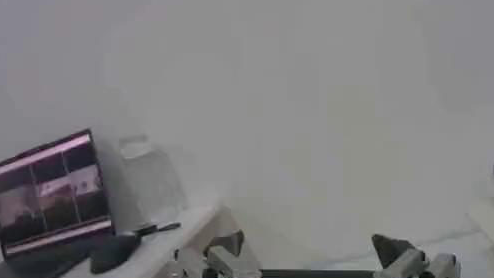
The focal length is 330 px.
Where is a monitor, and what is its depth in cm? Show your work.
Position in the image: (45, 185)
Endpoints: (36, 148), (58, 242)
Apparent size = √((58 - 36)² + (242 - 148)²) = 97 px
True size ≈ 24.1 cm
Depth = focal length · true size / apparent size = 330 · 24.1 / 97 = 82.0 cm
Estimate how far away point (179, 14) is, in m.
0.692
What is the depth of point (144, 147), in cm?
72.7
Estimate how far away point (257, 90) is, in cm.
69.5
